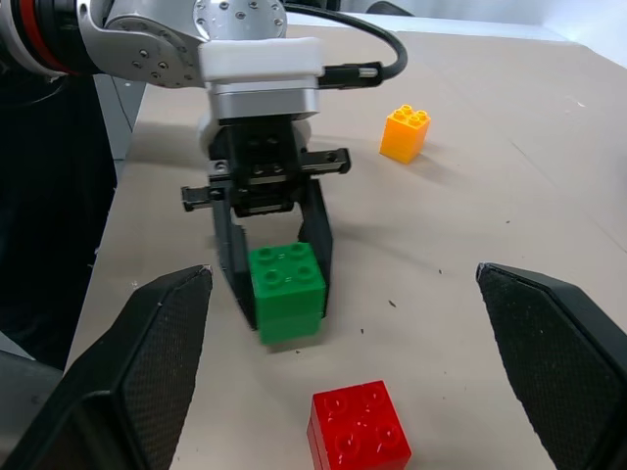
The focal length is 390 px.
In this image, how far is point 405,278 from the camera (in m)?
0.243

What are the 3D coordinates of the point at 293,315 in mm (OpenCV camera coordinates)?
(-8, 38, 181)

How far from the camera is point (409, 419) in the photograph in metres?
0.177

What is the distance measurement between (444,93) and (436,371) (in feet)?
1.235

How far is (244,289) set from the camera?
19.0 cm

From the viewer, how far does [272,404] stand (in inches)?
7.04

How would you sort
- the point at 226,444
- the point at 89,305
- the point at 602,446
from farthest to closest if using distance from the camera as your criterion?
1. the point at 89,305
2. the point at 226,444
3. the point at 602,446

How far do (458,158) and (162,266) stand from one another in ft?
0.903

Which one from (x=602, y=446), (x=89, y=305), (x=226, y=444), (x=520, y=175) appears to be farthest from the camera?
(x=520, y=175)

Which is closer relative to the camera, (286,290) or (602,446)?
(602,446)

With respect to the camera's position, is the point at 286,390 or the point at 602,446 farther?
the point at 286,390

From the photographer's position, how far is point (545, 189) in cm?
33.6

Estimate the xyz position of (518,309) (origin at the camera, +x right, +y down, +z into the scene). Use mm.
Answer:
(45, 16, 83)

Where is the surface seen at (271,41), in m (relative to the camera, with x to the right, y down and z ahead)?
(-0.014, -0.072, 0.143)

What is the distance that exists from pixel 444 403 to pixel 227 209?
14.3 centimetres

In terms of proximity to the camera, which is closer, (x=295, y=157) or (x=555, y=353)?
(x=555, y=353)

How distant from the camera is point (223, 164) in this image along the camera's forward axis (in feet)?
0.647

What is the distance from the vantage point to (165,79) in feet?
0.762

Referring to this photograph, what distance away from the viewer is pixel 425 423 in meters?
0.176

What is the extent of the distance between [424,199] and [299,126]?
0.472 feet

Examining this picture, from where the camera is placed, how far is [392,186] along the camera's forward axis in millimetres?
314

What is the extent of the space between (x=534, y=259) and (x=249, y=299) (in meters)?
0.202

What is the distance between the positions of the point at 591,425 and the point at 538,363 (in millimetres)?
15
